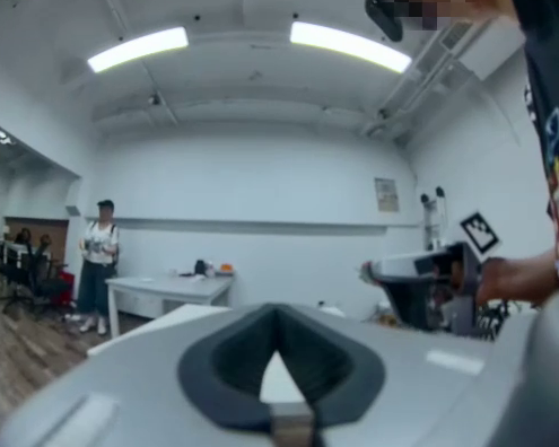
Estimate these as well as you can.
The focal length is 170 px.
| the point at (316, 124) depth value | 2.55 m. |
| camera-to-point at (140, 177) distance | 2.19 m. |
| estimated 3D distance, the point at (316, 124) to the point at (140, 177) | 2.99 m. |
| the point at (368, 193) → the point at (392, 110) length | 1.36 m. |
